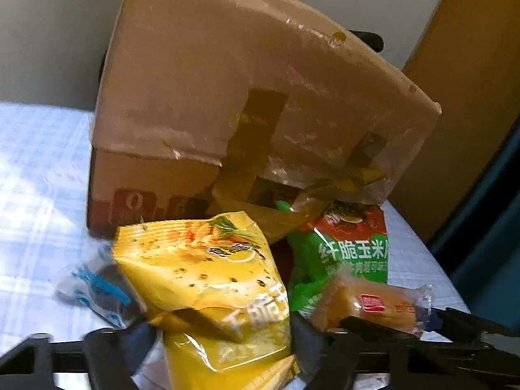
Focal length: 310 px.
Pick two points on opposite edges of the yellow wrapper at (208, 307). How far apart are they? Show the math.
Physical span ~ 5.6 cm
Edges: (158, 327), (280, 279)
Apparent span = sqrt((280 - 158)**2 + (327 - 279)**2) = 131 px
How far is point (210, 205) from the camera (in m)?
0.25
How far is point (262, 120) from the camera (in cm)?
20.2
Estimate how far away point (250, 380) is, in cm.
11.7
